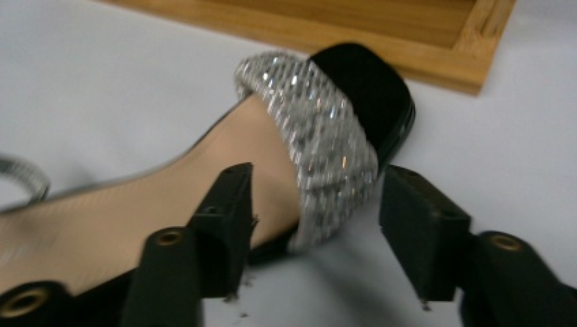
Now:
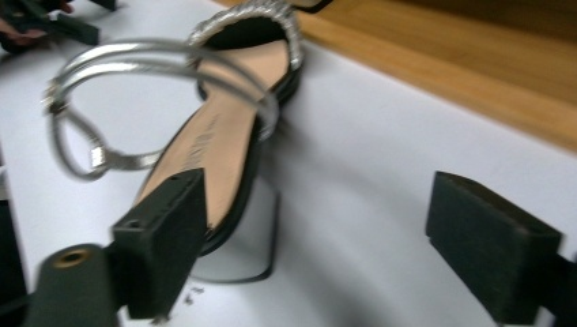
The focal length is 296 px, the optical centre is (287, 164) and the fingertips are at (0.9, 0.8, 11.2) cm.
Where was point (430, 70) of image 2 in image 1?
[292, 28]
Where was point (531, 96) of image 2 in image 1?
[377, 37]
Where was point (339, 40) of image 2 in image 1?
[205, 14]
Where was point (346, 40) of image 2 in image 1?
[212, 13]
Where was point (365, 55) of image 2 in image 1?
[231, 24]
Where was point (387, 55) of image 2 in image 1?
[251, 21]
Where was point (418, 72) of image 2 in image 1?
[280, 33]
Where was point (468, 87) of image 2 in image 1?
[326, 38]
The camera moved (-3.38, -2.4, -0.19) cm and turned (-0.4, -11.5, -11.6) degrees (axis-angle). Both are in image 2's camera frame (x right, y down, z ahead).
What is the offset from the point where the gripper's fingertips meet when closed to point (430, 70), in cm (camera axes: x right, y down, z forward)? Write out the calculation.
Match in image 1: (292, 28)
Lens distortion: small
Without the rotation = (292, 28) rotated by (0.4, 11.5, 11.6) degrees = (381, 31)
Parallax in x = 381 - 430 = -49 px
Pixels from centre = 381 - 287 = 94 px
Depth = (focal length * move right - pixels from centre * move ahead) / parallax = (296 * (-3.38) - 94 * (-0.19)) / (-49) = (-1000.48 - (-17.86)) / (-49) = -982.62 / (-49) = 20.1 cm
Right of the camera = (x - centre x) * depth / focal length = (430 - 287) * 20.1 / 296 = 9.7 cm
Down from the camera = (y - centre y) * depth / focal length = (70 - 164) * 20.1 / 296 = -6.4 cm
Offset = (right, down, depth) - fingertips = (9.7, -6.4, 20.1) - (0.9, 0.8, 11.2) = (8.8, -7.2, 8.9) cm
Would closing now pinch that exact spot? no
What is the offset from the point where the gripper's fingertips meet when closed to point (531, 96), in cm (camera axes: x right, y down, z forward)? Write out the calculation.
Match in image 1: (377, 37)
Lens distortion: small
Without the rotation = (377, 37) rotated by (0.4, 11.5, 11.6) degrees = (475, 51)
Parallax in x = 475 - 531 = -56 px
Pixels from centre = 475 - 287 = 188 px
Depth = (focal length * move right - pixels from centre * move ahead) / parallax = (296 * (-3.38) - 188 * (-0.19)) / (-56) = (-1000.48 - (-35.72)) / (-56) = -964.76 / (-56) = 17.2 cm
Right of the camera = (x - centre x) * depth / focal length = (531 - 287) * 17.2 / 296 = 14.2 cm
Down from the camera = (y - centre y) * depth / focal length = (96 - 164) * 17.2 / 296 = -4.0 cm
Offset = (right, down, depth) - fingertips = (14.2, -4.0, 17.2) - (0.9, 0.8, 11.2) = (13.3, -4.8, 6.0) cm
Would closing now pinch that exact spot? no
